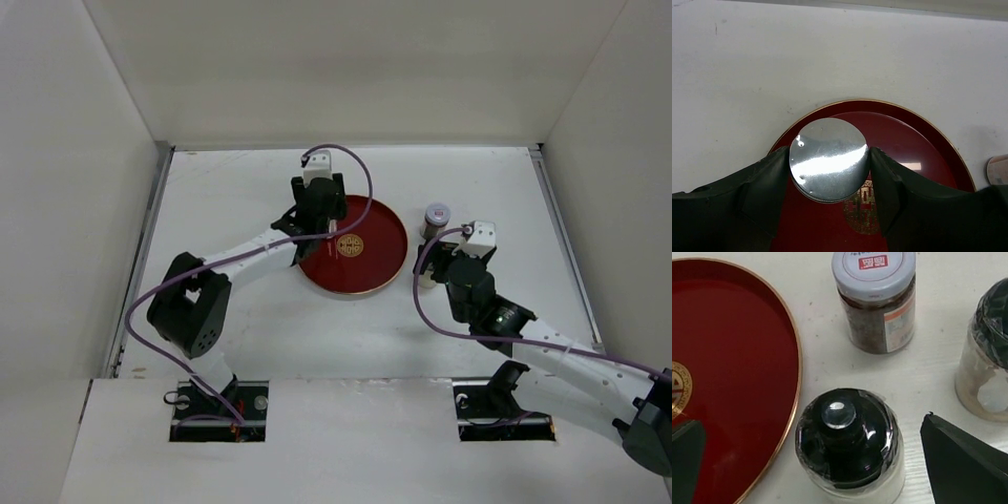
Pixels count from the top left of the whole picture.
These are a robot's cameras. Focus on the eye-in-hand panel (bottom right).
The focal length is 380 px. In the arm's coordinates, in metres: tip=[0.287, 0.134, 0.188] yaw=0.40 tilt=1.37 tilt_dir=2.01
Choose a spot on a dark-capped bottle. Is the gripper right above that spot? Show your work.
Dark-capped bottle: pixel (850, 450)
Where the gripper would land: (837, 464)
Offset right in the picture ≈ 0.007 m
Offset up in the picture ≈ 0.005 m
Picture right, in the arm's axes = (cos(yaw), sin(yaw)) = (cos(0.40), sin(0.40)) = (0.921, 0.389)
Picture up, in the arm's axes = (-sin(yaw), cos(yaw)) = (-0.389, 0.921)
Move = offset right × picture right + offset up × picture up = 0.007 × (0.921, 0.389) + 0.005 × (-0.389, 0.921) = (0.005, 0.007) m
Target = tip + move = (0.287, 0.134) + (0.005, 0.007) = (0.292, 0.141) m
Distance to move = √(0.005² + 0.007²) = 0.009 m
Lined up (within 0.02 m)? 0.009 < 0.02, so yes
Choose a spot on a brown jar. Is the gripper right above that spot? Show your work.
Brown jar: pixel (876, 301)
Where the gripper would land: (837, 464)
Offset right in the picture ≈ 0.026 m
Offset up in the picture ≈ 0.125 m
Picture right, in the arm's axes = (cos(yaw), sin(yaw)) = (cos(0.40), sin(0.40)) = (0.921, 0.389)
Picture up, in the arm's axes = (-sin(yaw), cos(yaw)) = (-0.389, 0.921)
Move = offset right × picture right + offset up × picture up = 0.026 × (0.921, 0.389) + 0.125 × (-0.389, 0.921) = (-0.025, 0.125) m
Target = tip + move = (0.287, 0.134) + (-0.025, 0.125) = (0.262, 0.259) m
Distance to move = √((-0.025)² + 0.125²) = 0.127 m
Lined up (within 0.02 m)? 0.127 ≥ 0.02, so no
